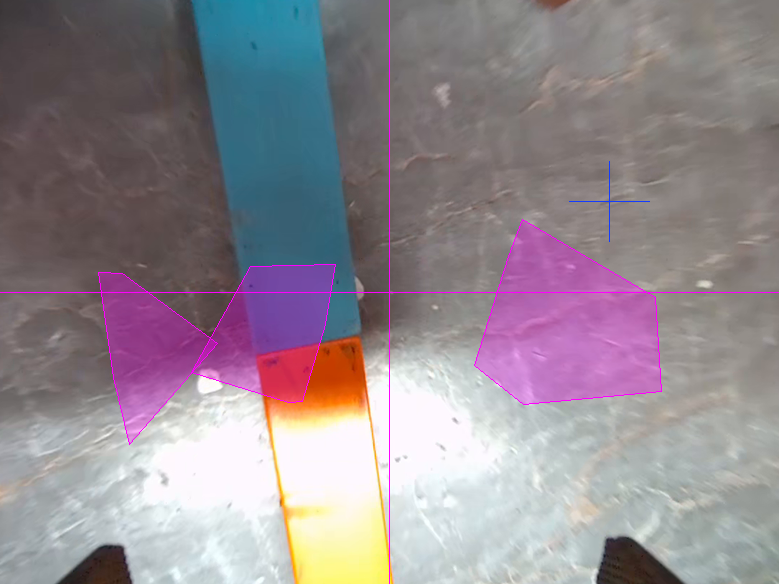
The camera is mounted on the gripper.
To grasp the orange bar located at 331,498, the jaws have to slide left.
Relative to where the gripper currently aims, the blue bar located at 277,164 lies 2.2cm left and 6.0cm up.
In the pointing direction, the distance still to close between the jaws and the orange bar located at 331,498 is 3.9cm.
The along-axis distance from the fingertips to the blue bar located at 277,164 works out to 6.0cm.
